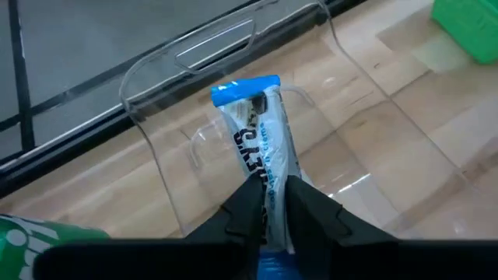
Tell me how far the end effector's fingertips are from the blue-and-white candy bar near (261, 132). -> About 24 mm from the blue-and-white candy bar near (261, 132).
